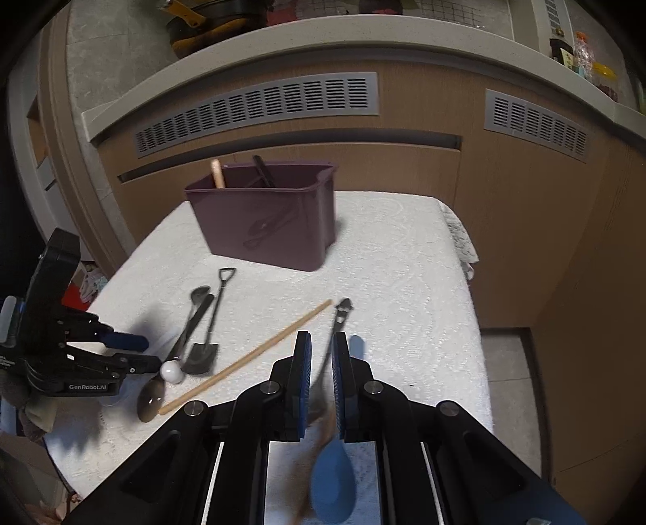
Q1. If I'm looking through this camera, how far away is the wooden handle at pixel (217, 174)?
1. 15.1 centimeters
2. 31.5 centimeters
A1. 2.

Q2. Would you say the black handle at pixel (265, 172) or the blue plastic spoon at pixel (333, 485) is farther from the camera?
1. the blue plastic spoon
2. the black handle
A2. 2.

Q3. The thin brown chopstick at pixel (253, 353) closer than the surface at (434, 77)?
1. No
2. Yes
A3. 2.

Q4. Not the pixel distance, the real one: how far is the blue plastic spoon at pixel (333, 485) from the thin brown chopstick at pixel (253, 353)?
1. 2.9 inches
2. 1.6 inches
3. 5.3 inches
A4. 3.

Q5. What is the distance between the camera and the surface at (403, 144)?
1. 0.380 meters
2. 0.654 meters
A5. 1.

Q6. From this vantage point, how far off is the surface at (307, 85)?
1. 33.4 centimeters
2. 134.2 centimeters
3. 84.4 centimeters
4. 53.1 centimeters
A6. 1.

